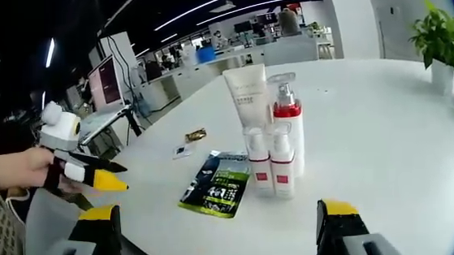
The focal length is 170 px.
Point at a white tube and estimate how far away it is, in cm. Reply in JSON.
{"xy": [245, 81], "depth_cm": 22.4}
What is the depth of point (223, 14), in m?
4.74
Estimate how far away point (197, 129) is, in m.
0.55
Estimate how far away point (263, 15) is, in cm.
391.9
